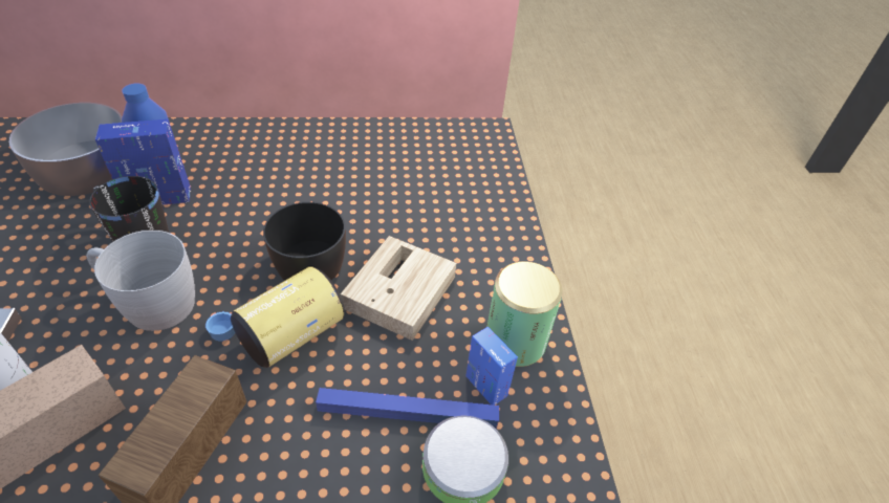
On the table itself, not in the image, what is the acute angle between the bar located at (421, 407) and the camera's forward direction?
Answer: 89°
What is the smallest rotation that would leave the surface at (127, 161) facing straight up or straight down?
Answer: 90°
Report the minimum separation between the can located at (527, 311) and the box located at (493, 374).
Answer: 2.0 centimeters
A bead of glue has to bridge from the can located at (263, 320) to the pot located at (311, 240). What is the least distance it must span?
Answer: 0.6 centimeters
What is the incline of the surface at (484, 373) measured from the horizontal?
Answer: 90°
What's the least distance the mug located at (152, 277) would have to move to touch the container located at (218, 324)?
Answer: 3.2 centimeters
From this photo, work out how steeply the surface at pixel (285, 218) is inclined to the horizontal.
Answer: 87°
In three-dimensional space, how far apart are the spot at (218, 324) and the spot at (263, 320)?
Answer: 10.9 centimeters
